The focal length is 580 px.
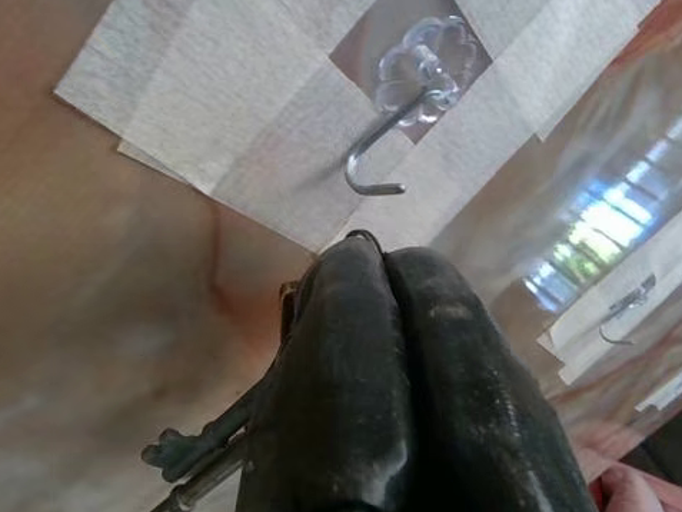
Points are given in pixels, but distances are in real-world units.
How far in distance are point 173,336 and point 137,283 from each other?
21 millimetres

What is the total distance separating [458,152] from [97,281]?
0.286ft

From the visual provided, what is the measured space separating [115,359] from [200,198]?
0.046m

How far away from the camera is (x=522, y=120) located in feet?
0.477

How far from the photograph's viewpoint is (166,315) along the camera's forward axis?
0.129m

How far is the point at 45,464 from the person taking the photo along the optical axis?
0.467 feet

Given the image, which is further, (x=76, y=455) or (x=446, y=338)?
(x=76, y=455)

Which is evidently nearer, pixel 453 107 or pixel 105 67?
pixel 105 67

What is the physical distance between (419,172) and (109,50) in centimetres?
7.7

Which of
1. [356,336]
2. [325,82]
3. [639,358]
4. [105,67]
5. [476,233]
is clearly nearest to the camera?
[356,336]

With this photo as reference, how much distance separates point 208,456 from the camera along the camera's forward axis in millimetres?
121

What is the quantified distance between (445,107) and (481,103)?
0.011 meters

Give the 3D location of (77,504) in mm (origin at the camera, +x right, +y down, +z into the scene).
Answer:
(-74, 69, 161)

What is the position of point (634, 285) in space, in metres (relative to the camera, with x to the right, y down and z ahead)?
(0.138, 0.014, 0.274)

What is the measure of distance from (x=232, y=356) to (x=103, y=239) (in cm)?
5.5

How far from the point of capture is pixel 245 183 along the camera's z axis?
11.5cm

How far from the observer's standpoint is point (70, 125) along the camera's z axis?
0.089m

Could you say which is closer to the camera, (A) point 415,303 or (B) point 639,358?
(A) point 415,303

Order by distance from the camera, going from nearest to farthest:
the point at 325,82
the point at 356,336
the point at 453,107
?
the point at 356,336 < the point at 325,82 < the point at 453,107

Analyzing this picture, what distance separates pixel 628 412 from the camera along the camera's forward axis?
1.650ft

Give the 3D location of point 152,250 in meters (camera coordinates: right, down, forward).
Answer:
(-0.038, -0.001, 0.115)

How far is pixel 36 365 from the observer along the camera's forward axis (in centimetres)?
12.0

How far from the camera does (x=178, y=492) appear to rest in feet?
0.412
